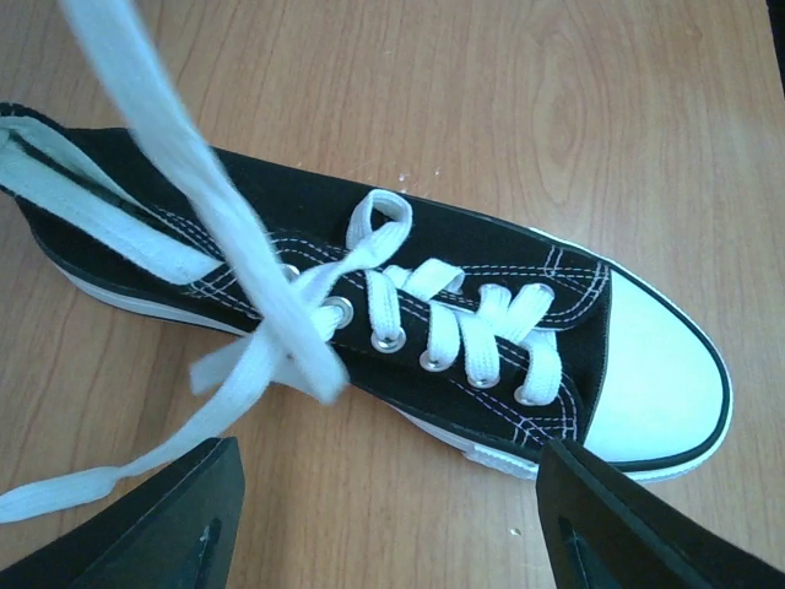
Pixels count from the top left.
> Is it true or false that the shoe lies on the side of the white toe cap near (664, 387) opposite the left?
false
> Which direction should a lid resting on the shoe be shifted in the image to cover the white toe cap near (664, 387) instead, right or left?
right
